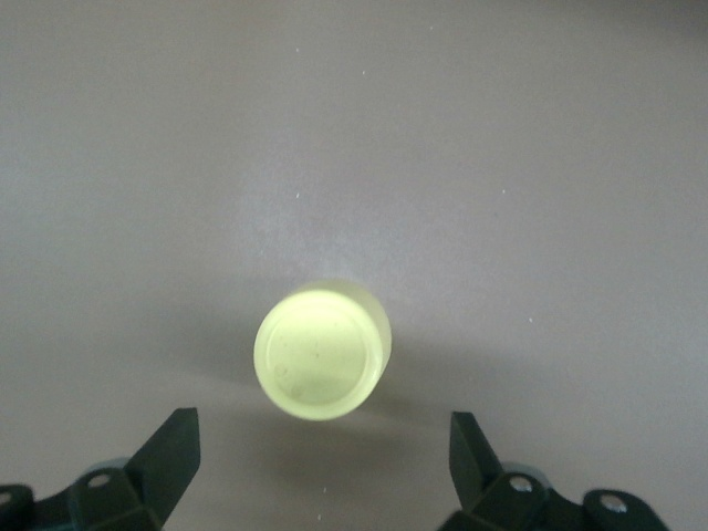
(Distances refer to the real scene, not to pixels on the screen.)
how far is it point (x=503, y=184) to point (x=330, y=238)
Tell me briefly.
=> Roughly 12 cm in a straight line.
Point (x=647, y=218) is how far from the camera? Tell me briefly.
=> 27 cm or so.
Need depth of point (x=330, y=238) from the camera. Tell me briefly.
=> The depth is 27 cm.
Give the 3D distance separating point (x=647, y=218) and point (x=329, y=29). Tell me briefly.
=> Approximately 24 cm.
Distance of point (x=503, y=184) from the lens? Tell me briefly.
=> I'd estimate 27 cm.
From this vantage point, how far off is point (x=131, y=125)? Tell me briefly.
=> 28 cm or so.
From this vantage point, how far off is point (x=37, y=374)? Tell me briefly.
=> 26 cm.
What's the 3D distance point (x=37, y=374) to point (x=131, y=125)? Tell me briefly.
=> ~17 cm
